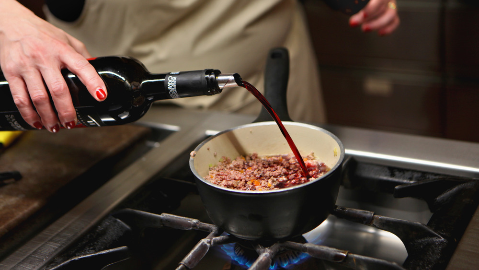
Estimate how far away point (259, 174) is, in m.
1.04
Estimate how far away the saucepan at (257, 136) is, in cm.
96.1
